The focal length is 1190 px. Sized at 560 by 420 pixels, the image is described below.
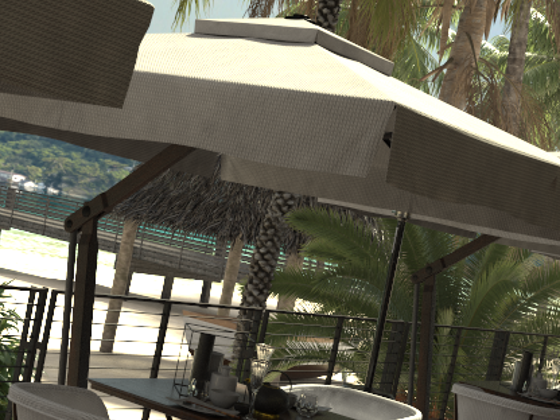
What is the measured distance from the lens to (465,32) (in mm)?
18055

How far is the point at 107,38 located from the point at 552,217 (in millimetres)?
2295

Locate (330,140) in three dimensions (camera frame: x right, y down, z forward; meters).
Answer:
(0.14, -0.19, 3.24)

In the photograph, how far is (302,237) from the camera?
23.2 meters

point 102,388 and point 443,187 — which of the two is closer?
point 443,187

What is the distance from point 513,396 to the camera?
7.25m

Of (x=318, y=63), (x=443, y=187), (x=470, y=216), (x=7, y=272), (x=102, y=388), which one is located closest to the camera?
(x=443, y=187)

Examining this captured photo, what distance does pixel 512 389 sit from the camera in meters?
7.55

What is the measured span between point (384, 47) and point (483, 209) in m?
8.94

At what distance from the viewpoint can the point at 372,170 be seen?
19.4 feet

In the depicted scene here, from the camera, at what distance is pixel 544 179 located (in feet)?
13.2

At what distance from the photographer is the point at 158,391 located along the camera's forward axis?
4.71m

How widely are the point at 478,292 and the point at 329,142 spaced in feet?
35.0

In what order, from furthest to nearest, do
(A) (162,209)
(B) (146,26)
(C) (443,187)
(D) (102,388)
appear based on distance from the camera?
(A) (162,209)
(D) (102,388)
(C) (443,187)
(B) (146,26)

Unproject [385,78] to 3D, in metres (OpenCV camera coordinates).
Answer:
(0.39, -0.48, 4.43)

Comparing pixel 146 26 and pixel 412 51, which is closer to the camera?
pixel 146 26

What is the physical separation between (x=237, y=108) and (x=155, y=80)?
1.09 ft

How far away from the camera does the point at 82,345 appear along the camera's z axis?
522 cm

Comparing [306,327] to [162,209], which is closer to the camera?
[306,327]

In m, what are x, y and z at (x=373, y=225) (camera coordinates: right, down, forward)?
(1.88, 0.32, 24.19)

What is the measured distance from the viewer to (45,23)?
6.90 feet

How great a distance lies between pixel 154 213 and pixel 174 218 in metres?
0.60

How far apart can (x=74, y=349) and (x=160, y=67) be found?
1.91 metres
